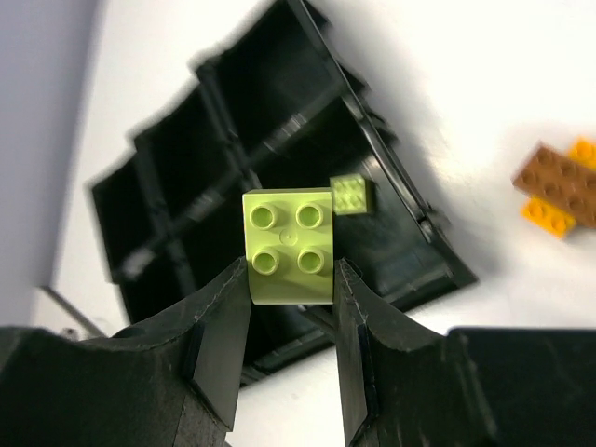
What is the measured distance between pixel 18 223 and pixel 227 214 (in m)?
0.518

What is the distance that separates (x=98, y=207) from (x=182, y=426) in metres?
0.471

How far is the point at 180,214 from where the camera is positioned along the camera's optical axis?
1.309 feet

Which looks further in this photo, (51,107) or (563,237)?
(51,107)

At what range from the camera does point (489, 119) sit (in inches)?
11.68

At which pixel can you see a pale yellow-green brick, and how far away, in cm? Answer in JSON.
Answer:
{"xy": [290, 246], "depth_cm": 13.6}

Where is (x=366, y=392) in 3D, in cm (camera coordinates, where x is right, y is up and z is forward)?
(1.0, -2.9, 6.1)

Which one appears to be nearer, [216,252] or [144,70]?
[216,252]

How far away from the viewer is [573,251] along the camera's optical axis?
10.43 inches

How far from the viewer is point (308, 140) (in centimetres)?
31.1

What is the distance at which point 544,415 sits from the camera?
0.029 m

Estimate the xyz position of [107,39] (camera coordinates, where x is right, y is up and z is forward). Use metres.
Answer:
(-0.334, 0.308, 0.612)

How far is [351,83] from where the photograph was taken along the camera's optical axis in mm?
315

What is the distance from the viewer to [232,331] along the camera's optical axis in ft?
0.350

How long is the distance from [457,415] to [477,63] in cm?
33.3

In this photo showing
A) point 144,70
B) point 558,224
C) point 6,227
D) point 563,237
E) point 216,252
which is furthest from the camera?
point 6,227

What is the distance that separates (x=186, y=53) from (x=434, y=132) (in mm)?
364

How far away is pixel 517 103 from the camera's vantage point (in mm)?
286

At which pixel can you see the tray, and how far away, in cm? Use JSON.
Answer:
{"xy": [234, 130], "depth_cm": 33.8}
